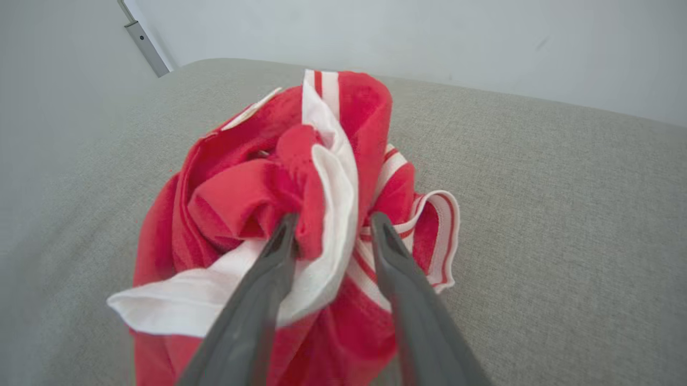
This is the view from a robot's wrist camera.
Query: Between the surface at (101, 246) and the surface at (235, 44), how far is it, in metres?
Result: 0.61
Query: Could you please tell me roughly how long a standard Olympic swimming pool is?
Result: A standard Olympic swimming pool is 50 metres long.
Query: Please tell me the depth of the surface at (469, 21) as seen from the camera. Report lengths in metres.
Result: 0.37
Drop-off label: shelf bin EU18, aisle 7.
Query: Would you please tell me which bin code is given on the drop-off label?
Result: The bin code on the label is EU18.
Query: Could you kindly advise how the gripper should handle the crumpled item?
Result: Pinch a fold gently and lift slowly.
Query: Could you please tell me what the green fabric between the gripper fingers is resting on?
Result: The fabric is red and white, on a grey surface.
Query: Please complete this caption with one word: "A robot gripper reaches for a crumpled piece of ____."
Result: Fabric
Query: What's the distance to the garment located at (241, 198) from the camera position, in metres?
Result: 0.10
